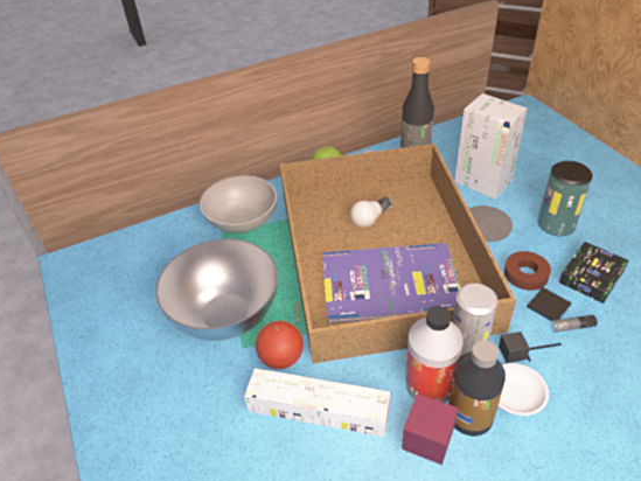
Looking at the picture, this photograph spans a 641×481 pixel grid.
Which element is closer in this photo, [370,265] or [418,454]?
[418,454]

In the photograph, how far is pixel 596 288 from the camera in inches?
35.99

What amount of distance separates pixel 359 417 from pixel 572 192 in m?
0.515

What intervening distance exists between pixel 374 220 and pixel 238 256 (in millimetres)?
252

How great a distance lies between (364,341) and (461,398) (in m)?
0.172

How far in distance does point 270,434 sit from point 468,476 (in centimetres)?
26.1

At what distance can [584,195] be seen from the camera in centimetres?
97.4

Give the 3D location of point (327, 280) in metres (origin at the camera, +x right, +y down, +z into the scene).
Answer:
(0.012, 0.066, 0.973)

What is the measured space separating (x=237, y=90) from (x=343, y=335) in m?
0.632

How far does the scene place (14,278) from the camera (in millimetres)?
1906

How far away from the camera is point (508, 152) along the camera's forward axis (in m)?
1.057

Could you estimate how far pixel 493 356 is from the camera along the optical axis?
69.1 centimetres

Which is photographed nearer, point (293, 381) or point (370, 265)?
point (293, 381)

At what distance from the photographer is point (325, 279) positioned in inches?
38.38

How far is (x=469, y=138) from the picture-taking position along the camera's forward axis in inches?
42.28

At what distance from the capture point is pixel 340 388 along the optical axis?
0.793m

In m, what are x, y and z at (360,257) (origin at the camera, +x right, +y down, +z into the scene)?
(0.068, 0.029, 1.007)

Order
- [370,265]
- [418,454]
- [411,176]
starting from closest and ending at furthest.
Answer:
[418,454], [370,265], [411,176]

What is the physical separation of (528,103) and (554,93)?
2.45 inches

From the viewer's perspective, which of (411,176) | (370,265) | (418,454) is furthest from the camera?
(411,176)

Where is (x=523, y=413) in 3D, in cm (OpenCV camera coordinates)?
(26.7, 22.8, 77.5)

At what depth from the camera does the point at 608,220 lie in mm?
1059
